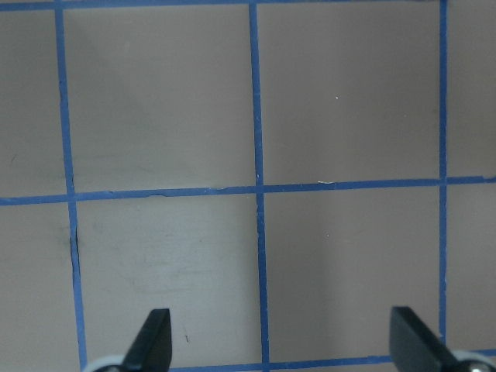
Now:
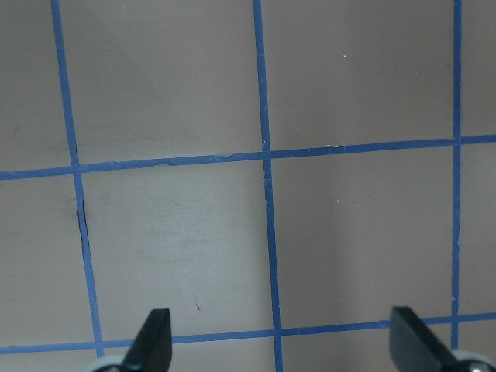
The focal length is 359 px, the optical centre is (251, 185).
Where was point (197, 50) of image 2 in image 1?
[195, 87]
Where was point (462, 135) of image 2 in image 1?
[447, 175]
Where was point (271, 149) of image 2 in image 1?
[264, 183]
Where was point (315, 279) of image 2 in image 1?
[304, 313]
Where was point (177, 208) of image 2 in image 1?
[169, 239]
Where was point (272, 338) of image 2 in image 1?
[260, 370]
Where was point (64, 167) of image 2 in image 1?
[59, 195]
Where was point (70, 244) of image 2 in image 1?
[61, 272]
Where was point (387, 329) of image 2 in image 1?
[375, 365]
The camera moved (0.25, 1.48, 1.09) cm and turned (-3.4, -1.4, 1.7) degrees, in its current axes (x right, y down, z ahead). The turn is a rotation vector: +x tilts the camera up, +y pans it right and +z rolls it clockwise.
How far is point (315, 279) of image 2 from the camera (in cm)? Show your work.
In image 1: (304, 313)
Lens distortion: small
Without the rotation = (304, 313) rotated by (3.4, 1.4, -1.7) degrees = (315, 288)
Parallax in y = 288 − 279 = 9 px, too small to triangulate
Estimated depth ≈ 47.4 cm
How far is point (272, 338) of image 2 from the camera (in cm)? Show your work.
In image 1: (260, 370)
Lens distortion: small
Without the rotation = (260, 370) rotated by (3.4, 1.4, -1.7) degrees = (273, 344)
Parallax in y = 344 − 338 = 6 px, too small to triangulate
Estimated depth ≈ 48.4 cm
